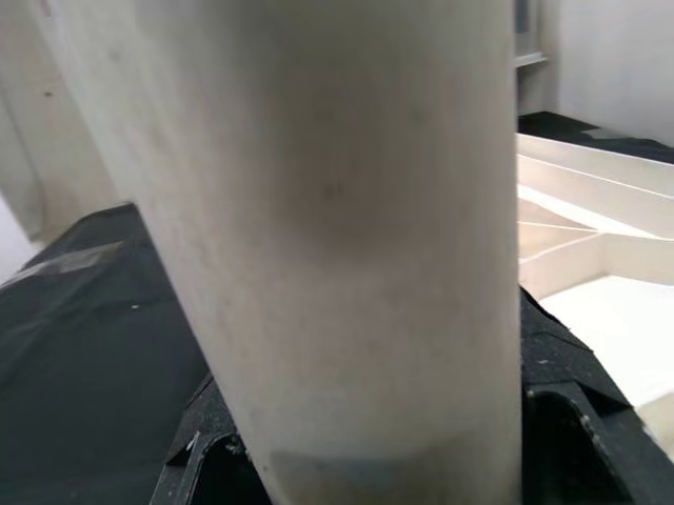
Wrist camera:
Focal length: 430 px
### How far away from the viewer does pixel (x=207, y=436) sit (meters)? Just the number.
0.061

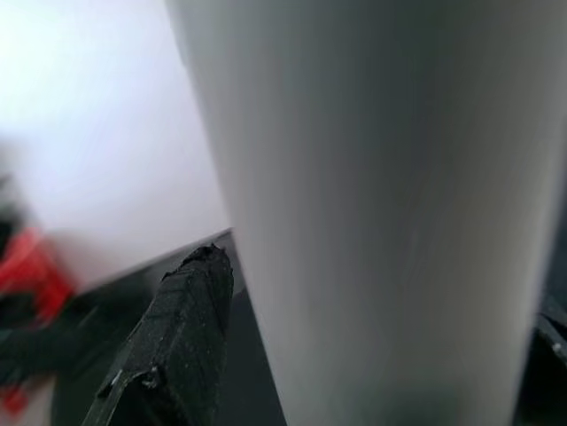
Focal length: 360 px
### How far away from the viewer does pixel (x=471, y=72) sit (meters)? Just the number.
0.047

